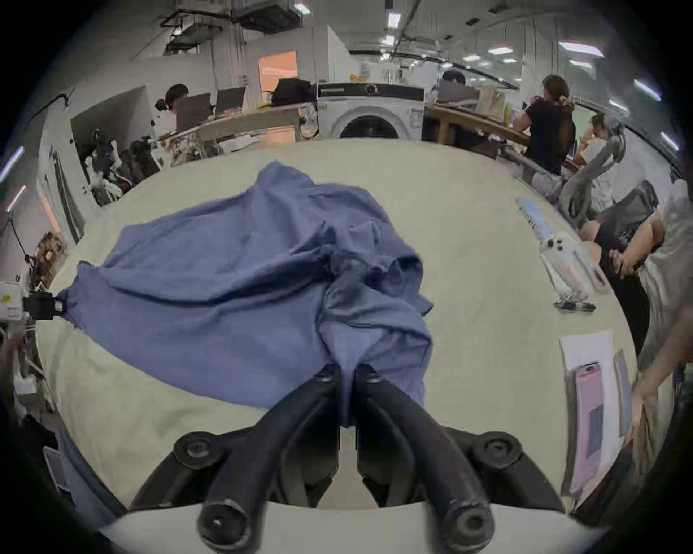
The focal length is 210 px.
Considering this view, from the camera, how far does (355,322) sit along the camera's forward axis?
14.3 centimetres

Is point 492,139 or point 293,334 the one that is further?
point 492,139

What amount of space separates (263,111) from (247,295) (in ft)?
3.371

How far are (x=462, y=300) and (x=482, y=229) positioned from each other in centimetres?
16.6

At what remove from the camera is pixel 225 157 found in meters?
0.707

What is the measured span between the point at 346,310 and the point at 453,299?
123mm

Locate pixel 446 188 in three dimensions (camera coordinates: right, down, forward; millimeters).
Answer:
(216, -191, 384)

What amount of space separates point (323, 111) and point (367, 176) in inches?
33.47

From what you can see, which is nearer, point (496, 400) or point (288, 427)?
point (288, 427)

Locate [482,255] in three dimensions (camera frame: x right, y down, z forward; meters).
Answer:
(0.189, -0.031, 0.244)

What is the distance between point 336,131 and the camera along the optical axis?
97.8cm

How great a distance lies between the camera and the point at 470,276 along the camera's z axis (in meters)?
0.218

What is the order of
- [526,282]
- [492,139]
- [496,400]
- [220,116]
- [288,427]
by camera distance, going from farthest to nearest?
1. [492,139]
2. [220,116]
3. [526,282]
4. [496,400]
5. [288,427]

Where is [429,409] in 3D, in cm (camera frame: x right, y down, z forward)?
(6.5, 10.4, 13.1)

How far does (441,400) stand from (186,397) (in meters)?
0.223

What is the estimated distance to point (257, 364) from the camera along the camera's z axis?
147 mm

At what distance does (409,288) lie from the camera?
19.4cm

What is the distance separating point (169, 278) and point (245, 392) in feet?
0.554

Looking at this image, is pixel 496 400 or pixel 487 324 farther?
pixel 487 324

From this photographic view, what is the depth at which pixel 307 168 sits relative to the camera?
0.459 metres

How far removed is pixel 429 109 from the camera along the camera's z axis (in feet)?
2.632

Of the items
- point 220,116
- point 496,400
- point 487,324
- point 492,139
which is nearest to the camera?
point 496,400

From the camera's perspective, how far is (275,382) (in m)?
0.139
